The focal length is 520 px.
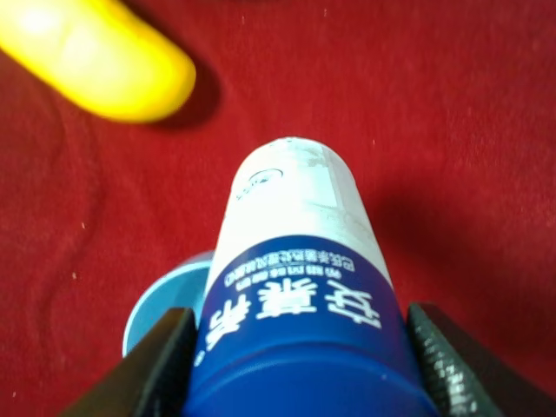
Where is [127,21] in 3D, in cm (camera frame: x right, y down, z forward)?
(-7.9, -10.1, 27.9)

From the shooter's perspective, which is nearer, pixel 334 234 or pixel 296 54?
pixel 334 234

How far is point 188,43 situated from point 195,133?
0.054 m

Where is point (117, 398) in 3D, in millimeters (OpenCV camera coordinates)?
(-22, 26, 73)

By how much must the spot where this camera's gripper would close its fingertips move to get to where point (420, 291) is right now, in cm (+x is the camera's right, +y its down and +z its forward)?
(8.9, 2.1, 22.1)

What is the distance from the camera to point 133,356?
86 mm

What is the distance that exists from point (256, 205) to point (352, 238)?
27 millimetres

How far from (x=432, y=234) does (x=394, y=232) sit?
23 millimetres

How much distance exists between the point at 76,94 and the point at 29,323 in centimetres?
16.9

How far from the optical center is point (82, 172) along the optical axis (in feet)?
1.106

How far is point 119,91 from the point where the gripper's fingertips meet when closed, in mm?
205

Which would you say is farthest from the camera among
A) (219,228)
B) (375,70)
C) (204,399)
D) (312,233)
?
(219,228)

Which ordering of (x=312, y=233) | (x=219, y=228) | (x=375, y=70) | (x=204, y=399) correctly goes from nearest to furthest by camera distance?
(x=204, y=399) → (x=312, y=233) → (x=375, y=70) → (x=219, y=228)

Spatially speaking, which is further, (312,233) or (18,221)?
(18,221)

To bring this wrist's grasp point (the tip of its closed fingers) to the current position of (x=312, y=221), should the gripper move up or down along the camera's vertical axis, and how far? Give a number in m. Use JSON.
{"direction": "up", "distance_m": 0.028}

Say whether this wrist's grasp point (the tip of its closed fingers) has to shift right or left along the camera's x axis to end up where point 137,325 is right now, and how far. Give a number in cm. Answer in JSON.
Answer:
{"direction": "left", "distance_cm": 8.4}

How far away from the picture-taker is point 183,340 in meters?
0.098

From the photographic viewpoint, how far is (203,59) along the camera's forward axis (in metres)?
0.322

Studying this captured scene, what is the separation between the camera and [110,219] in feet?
1.122

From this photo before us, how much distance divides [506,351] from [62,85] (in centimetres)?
31.4

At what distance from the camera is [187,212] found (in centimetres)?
33.9

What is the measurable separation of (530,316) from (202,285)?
0.697ft

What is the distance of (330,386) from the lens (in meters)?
0.074

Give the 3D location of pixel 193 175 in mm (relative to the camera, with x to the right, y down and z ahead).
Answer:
(-53, -23, 334)

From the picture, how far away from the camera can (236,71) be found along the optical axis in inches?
12.68

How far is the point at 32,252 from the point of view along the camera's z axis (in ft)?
1.145

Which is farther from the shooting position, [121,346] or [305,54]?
[121,346]
